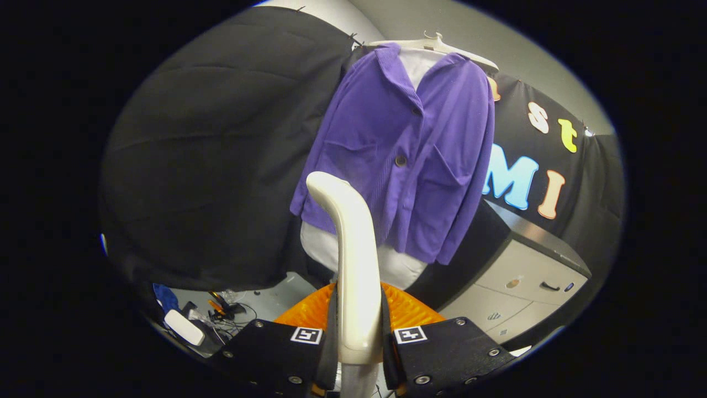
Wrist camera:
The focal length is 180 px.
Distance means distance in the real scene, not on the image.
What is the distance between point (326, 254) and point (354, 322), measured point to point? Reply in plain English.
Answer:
Close to 0.395 m.
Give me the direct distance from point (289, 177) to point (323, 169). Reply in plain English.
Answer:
The distance is about 0.576 m.
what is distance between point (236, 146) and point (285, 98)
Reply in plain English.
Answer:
Roughly 0.363 m in a straight line.
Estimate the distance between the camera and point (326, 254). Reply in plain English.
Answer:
Approximately 0.465 m.
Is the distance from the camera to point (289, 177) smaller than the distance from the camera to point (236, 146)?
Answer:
no
